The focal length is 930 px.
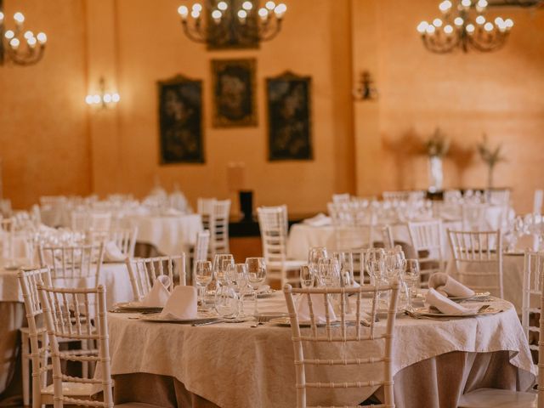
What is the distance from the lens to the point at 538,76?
1564 centimetres

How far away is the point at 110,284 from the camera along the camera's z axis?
21.4 feet

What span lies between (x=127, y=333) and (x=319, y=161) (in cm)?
1188

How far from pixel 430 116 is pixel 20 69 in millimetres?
6952

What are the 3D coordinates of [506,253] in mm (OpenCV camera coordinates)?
(1661, 353, 6605)

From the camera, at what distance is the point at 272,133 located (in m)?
15.6

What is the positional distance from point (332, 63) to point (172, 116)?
2841mm

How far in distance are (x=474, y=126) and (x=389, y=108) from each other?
4.79 feet

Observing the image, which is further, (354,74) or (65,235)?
(354,74)

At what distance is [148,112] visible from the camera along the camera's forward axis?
622 inches

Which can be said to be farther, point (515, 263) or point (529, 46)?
point (529, 46)

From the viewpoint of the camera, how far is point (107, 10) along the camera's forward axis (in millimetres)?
15586

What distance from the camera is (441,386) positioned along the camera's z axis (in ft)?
12.4

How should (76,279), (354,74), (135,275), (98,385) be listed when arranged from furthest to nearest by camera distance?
(354,74) → (76,279) → (135,275) → (98,385)

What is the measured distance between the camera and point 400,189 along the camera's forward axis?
1551cm

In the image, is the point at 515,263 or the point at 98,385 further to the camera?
the point at 515,263

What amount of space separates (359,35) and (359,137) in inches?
66.3

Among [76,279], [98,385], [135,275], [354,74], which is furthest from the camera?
[354,74]

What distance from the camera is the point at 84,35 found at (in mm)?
15758

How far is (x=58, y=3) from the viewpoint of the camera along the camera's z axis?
1567 cm

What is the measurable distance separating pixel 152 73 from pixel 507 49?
19.7 feet

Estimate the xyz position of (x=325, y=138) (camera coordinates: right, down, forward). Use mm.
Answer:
(896, -1112, 15711)

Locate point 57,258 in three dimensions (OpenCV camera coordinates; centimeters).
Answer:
(-153, 39, 664)
